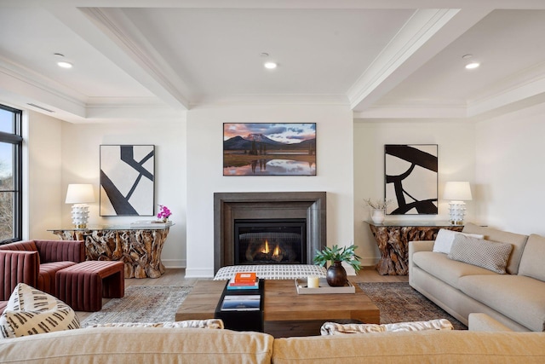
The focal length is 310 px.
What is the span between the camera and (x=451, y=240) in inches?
139

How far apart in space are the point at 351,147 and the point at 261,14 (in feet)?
8.43

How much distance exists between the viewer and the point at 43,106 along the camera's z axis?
12.7 feet

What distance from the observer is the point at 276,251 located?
4.55 metres

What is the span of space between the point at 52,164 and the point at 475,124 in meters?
6.66

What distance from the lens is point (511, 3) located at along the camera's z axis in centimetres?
177

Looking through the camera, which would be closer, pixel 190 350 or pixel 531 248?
pixel 190 350

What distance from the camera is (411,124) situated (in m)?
4.98

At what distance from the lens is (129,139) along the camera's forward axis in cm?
494

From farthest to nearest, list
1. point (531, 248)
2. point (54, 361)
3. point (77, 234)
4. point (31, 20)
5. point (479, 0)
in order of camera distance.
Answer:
point (77, 234) → point (531, 248) → point (31, 20) → point (479, 0) → point (54, 361)

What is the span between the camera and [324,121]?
439cm

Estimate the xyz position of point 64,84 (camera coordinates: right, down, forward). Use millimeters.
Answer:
(-2589, -1207, 3848)

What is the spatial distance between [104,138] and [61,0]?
3.55 m

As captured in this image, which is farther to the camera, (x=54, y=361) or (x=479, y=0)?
(x=479, y=0)

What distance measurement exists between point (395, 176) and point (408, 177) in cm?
20

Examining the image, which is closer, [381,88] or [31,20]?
[31,20]

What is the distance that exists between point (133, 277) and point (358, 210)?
3536 mm

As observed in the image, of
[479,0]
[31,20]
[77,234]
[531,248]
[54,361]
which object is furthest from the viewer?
[77,234]

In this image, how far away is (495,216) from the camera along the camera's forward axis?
4641mm

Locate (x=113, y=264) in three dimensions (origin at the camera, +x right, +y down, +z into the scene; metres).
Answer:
(-1.82, 0.94, 3.54)

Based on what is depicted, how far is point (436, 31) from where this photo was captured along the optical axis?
2135 mm

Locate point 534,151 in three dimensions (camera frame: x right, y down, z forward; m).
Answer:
(3.36, -0.39, 3.97)

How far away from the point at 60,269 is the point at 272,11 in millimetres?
3297
